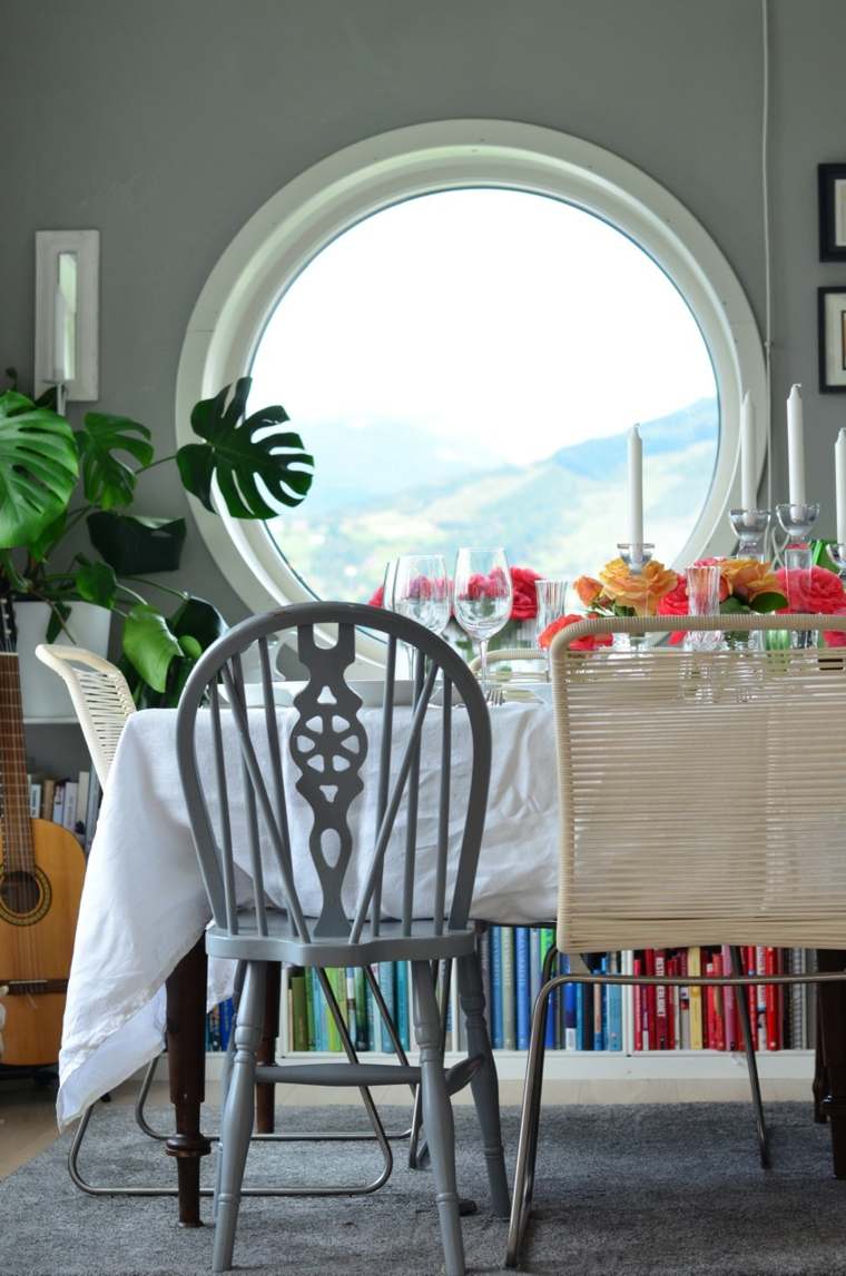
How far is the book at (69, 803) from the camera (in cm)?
351.8
